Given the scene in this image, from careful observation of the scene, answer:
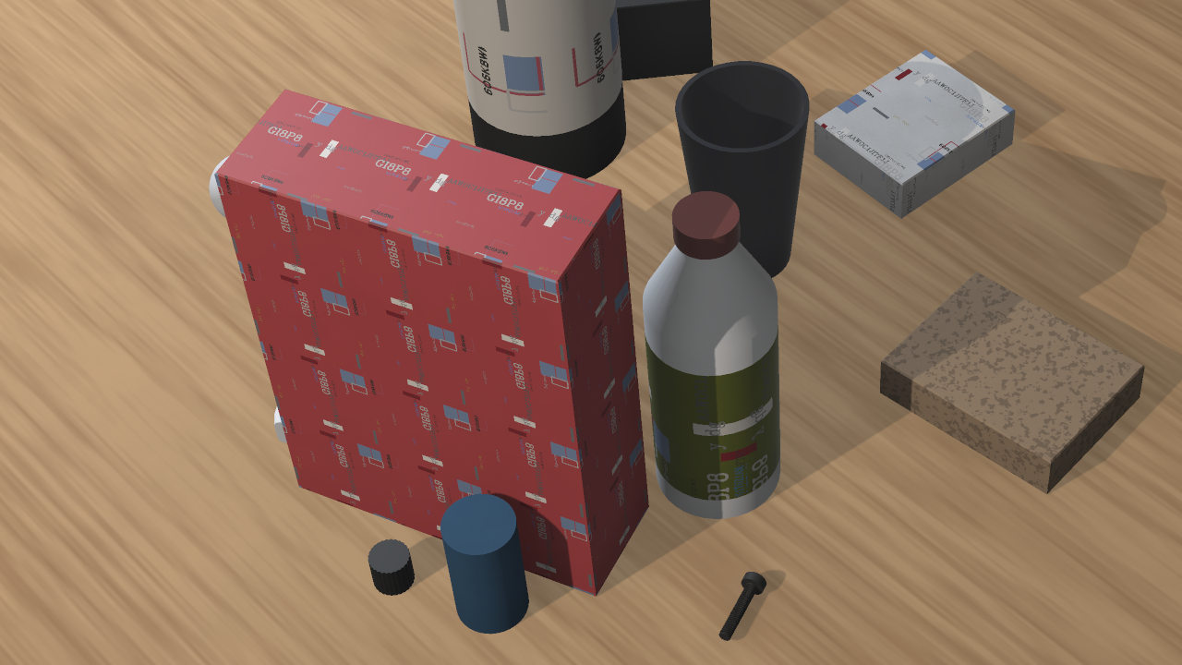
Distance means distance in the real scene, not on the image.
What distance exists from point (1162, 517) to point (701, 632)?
232mm

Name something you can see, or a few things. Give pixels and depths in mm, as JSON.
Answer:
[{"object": "bottle", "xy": [713, 365], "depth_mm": 1046}, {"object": "cylinder", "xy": [485, 562], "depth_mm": 1054}]

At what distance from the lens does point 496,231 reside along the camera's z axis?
3.157ft

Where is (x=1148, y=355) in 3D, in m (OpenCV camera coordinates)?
(0.287, 0.012, 1.182)

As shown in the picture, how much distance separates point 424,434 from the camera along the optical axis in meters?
1.072

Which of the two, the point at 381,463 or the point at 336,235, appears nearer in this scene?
the point at 336,235

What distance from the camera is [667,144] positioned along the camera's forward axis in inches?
51.65

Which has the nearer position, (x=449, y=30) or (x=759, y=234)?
(x=759, y=234)

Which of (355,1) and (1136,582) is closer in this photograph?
(1136,582)

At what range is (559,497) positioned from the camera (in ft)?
3.467

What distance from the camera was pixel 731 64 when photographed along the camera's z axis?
3.912 feet

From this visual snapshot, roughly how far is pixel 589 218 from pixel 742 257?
9.9 cm

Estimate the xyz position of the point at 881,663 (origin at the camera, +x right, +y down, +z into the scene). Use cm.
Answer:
(13.5, 15.4, 106.9)

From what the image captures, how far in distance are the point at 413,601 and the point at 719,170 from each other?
266 mm

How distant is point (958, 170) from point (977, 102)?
4.1cm

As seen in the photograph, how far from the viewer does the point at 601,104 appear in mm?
1268

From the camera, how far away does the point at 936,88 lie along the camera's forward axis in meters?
1.287

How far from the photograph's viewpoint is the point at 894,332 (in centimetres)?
120.5
